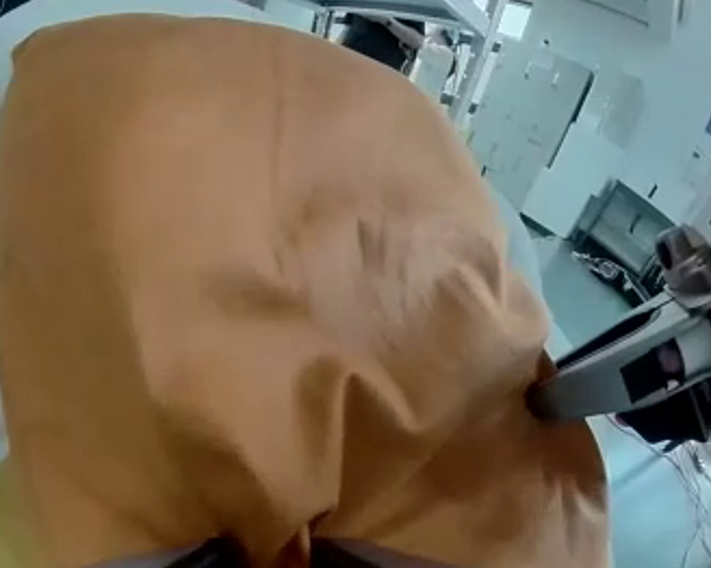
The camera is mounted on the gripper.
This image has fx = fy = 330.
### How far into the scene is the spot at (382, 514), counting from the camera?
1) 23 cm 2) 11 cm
2) 11 cm

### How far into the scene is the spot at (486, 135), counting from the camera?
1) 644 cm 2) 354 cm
2) 354 cm

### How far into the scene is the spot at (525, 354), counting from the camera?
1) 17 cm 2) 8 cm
1) 17 cm

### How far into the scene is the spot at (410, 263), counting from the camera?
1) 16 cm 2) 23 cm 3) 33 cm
1) 16 cm

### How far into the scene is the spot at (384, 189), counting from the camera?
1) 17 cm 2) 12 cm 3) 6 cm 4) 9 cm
1) 17 cm

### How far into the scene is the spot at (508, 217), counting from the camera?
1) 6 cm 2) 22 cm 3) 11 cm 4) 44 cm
4) 44 cm

